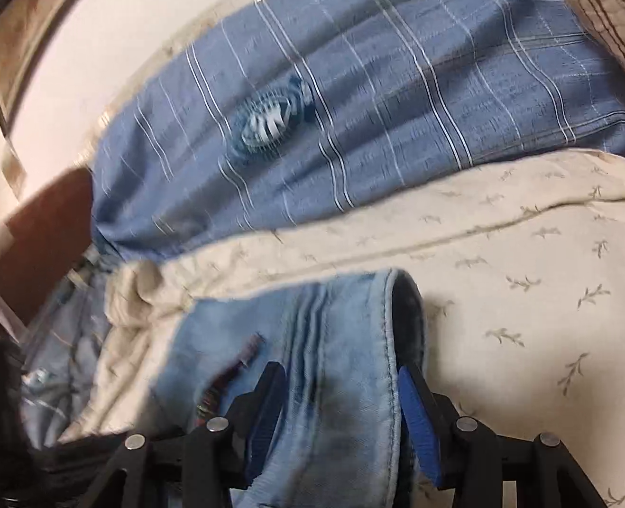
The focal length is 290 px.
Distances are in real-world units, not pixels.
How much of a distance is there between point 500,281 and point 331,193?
0.793 ft

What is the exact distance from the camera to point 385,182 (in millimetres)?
333

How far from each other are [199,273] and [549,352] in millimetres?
468

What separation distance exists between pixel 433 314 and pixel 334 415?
107mm

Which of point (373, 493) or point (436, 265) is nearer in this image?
point (373, 493)

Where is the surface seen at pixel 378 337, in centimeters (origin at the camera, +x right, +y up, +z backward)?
(3.0, -3.8, -12.8)

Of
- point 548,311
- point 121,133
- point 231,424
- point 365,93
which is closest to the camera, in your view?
point 231,424

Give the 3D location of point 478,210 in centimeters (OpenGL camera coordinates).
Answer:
(15.5, 4.5, -24.2)

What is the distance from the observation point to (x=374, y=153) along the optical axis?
35.3 cm

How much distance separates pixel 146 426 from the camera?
0.16m

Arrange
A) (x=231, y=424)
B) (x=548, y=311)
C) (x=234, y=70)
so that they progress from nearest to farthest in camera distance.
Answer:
1. (x=231, y=424)
2. (x=548, y=311)
3. (x=234, y=70)

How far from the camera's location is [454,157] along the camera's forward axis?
0.957 ft

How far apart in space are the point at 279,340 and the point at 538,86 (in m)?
0.40

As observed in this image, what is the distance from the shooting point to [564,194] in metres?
0.19

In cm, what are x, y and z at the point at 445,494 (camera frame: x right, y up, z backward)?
(6.2, -11.3, -9.2)

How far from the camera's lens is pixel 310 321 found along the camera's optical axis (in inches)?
6.26

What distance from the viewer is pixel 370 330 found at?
0.13 meters

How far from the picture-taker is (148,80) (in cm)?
47.9

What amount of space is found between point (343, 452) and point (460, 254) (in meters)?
0.18

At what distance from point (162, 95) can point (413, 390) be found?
60.2cm

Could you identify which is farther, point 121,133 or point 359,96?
point 121,133

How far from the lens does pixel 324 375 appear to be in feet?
0.45

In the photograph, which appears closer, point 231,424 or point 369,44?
point 231,424
